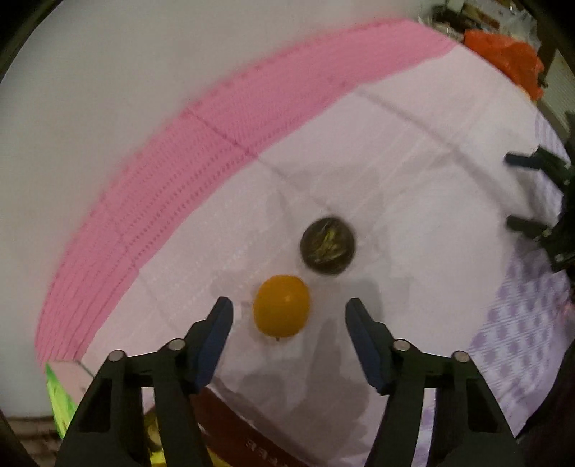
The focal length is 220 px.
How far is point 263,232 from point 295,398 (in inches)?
4.88

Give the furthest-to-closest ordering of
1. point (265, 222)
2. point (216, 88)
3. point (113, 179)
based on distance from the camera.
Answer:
1. point (216, 88)
2. point (113, 179)
3. point (265, 222)

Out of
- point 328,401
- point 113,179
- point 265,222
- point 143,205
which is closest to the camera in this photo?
point 328,401

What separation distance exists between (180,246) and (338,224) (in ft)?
0.417

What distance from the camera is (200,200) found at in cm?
18.1

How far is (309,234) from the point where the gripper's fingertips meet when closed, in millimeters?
47

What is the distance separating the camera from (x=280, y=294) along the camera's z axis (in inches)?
4.99

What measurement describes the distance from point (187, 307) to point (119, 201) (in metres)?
0.159

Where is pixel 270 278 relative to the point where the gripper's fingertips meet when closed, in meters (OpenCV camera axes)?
(-0.011, -0.012, 0.009)

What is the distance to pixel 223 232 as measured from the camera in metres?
0.169

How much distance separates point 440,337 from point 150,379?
6.97 inches

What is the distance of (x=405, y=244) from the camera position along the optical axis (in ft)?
0.489

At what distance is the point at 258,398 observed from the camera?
12.8 centimetres

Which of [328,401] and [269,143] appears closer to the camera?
[328,401]

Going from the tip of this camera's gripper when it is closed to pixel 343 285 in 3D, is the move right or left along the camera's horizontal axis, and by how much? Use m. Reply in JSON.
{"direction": "right", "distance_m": 0.038}

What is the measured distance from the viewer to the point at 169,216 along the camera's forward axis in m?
0.180

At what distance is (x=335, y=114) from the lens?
0.637 feet

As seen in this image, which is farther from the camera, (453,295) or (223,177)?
(223,177)

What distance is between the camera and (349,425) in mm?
114

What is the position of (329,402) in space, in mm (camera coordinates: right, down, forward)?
(28, 109, 122)

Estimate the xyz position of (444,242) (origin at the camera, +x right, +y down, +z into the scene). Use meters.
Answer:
(0.124, -0.001, 0.145)

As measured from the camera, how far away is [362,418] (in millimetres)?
114

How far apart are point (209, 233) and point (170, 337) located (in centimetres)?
9.2

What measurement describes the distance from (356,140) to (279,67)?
16.9cm

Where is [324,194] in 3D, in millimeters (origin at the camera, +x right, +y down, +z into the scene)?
(28, -38, 168)

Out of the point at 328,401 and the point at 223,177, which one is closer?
the point at 328,401

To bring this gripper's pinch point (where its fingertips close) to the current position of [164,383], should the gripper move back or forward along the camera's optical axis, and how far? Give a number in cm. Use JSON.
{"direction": "back", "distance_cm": 7.7}
